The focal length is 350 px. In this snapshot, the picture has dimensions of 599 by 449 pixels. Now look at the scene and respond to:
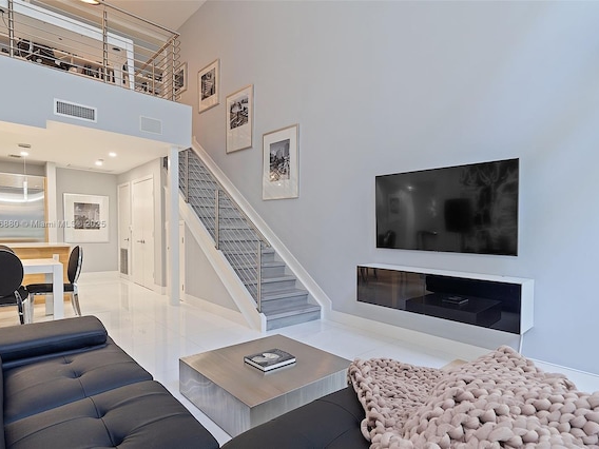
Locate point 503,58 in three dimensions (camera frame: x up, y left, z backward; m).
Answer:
(1.48, -1.82, -3.06)

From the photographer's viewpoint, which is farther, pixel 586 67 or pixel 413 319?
pixel 413 319

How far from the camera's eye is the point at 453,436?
815 millimetres

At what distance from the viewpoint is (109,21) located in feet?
24.8

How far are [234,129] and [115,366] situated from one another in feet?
17.0

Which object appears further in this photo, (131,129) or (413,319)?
(131,129)

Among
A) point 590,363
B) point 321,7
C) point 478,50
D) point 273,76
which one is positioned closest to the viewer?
point 590,363

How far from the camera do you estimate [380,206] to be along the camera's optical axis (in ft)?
13.0

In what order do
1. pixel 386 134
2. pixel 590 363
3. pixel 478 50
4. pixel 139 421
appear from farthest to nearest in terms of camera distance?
pixel 386 134
pixel 478 50
pixel 590 363
pixel 139 421

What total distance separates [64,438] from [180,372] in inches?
52.2

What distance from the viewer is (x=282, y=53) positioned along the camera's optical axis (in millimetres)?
5406

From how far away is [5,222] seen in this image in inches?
268

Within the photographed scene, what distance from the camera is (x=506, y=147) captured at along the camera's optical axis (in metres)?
3.05

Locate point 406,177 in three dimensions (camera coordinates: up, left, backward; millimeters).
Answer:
(501, -1144, -3699)

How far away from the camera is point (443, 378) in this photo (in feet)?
3.75

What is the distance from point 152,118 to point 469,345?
5.15m

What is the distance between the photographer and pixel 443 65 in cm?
347

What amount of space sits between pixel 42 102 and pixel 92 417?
14.3 feet

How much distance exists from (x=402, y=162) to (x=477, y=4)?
1588mm

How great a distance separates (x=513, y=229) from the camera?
9.63 ft

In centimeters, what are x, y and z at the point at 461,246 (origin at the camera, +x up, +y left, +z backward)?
(-20, -153, -327)

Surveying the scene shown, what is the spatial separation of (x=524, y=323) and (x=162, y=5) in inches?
348
